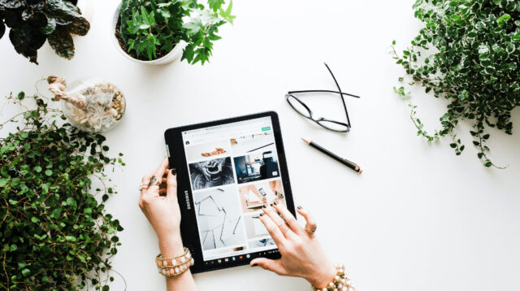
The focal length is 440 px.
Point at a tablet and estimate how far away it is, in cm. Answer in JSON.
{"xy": [229, 188], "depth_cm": 84.7}
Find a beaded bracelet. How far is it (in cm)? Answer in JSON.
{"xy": [175, 264], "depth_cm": 81.0}
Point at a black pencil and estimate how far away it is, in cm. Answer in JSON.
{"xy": [335, 156], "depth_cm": 84.9}
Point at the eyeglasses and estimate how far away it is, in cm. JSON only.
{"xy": [321, 120], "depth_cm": 85.1}
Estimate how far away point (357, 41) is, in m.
0.864
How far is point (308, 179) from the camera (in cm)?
85.6
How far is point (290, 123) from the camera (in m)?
0.859
